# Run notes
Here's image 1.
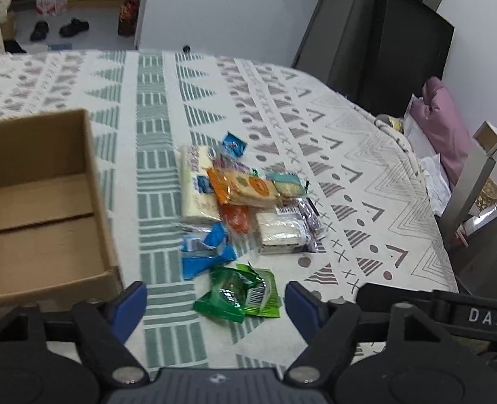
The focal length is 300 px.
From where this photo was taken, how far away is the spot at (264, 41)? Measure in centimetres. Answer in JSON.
{"result_cm": 157.4}

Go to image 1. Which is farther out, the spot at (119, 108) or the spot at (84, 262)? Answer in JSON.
{"result": "spot at (119, 108)"}

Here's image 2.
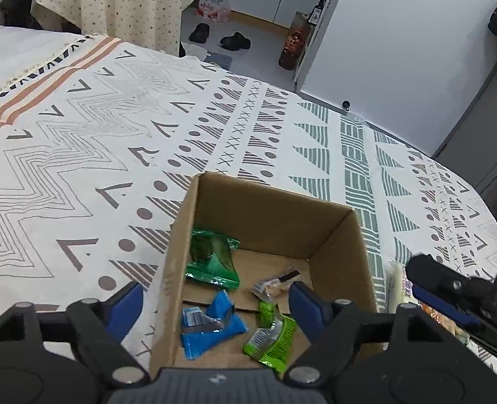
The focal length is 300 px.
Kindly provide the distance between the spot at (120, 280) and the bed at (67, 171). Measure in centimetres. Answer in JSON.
{"result_cm": 17.0}

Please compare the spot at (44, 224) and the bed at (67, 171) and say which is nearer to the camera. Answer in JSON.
{"result": "spot at (44, 224)"}

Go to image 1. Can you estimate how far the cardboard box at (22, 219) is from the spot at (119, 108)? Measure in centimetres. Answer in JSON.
{"result_cm": 26.8}

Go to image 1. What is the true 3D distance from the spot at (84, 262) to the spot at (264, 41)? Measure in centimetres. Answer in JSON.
{"result_cm": 166.5}

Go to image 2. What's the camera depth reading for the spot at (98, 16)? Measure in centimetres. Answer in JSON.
{"result_cm": 61.7}

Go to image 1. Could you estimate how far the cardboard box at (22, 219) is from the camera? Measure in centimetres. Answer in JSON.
{"result_cm": 26.1}

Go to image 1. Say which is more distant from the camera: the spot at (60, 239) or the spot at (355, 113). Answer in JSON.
{"result": "spot at (355, 113)"}

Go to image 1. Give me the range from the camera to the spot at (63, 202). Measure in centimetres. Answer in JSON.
{"result_cm": 29.4}

